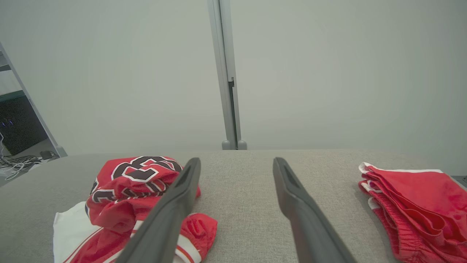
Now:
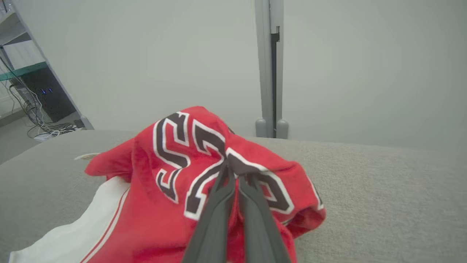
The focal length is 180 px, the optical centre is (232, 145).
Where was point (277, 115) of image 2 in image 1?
[238, 137]
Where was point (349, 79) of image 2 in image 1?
[282, 110]
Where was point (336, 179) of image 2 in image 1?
[264, 165]
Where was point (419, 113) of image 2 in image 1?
[328, 130]
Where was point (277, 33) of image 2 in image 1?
[232, 81]
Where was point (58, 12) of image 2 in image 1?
[48, 56]
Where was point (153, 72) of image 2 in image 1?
[135, 106]
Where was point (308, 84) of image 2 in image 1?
[256, 114]
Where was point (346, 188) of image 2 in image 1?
[268, 168]
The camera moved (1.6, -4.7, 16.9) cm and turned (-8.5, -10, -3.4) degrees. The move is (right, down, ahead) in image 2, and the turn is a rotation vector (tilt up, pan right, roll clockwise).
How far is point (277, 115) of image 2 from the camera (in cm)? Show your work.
In image 1: (238, 137)
Lens distortion: small
With the camera's turn undone = (238, 137) rotated by (8.5, 10, 3.4) degrees = (272, 111)
Shift in x = 272 - 277 = -5 px, too small to triangulate
Estimated depth ≈ 60.0 cm
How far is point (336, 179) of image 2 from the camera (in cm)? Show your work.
In image 1: (264, 165)
Lens distortion: small
With the camera's turn undone = (264, 165) rotated by (8.5, 10, 3.4) degrees = (297, 141)
Shift in x = 297 - 336 = -39 px
Pixels from centre = 297 - 232 = 65 px
Depth = (focal length * move right - pixels from centre * move ahead) / shift = (180 * 1.6 - 65 * 16.9) / (-39) = (288 - 1098.5) / (-39) = -810.5 / (-39) = 20.8 cm
